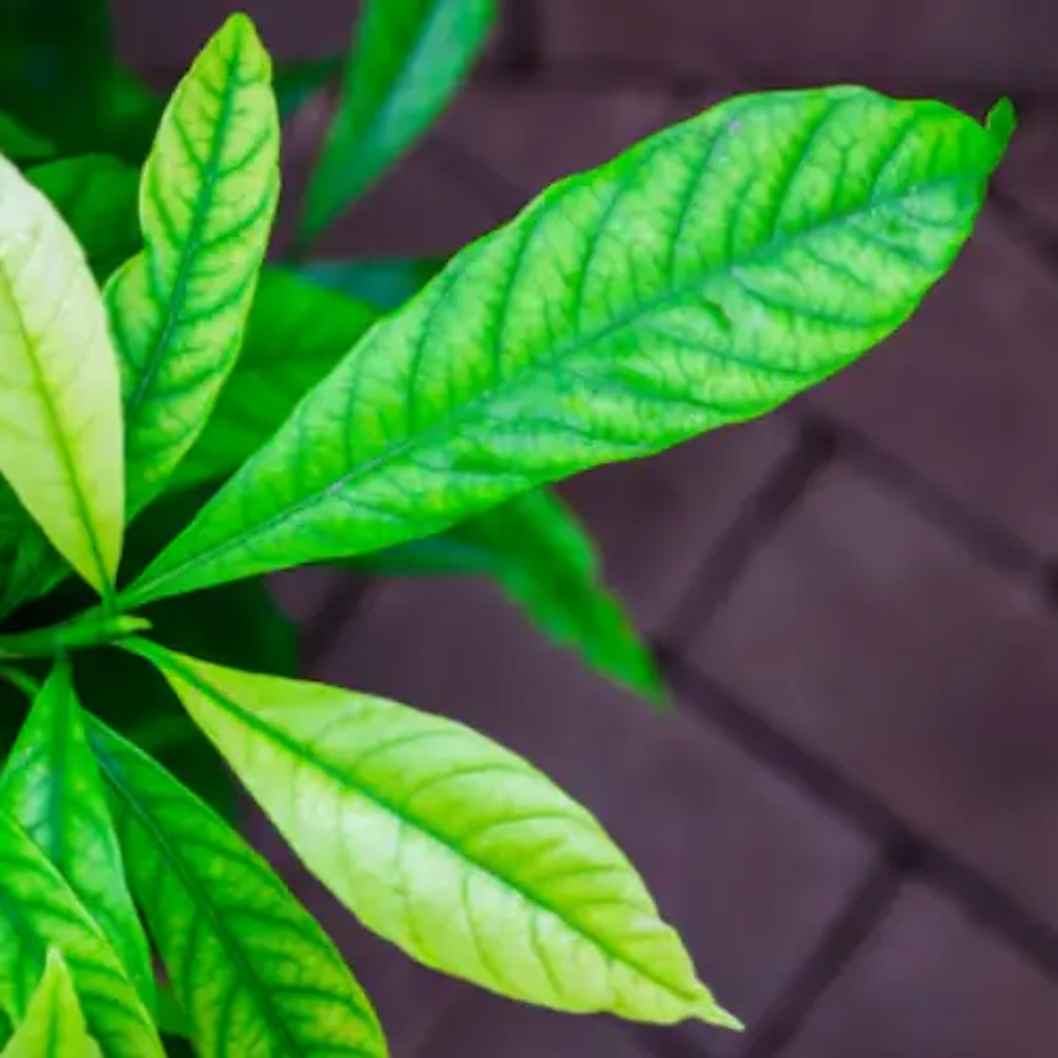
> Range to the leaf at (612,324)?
Estimated at 428 millimetres.
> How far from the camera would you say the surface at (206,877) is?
Somewhere near 446 millimetres.
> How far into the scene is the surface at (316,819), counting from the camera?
About 423 millimetres.
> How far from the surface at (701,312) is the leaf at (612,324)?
Best guess: 16 millimetres.
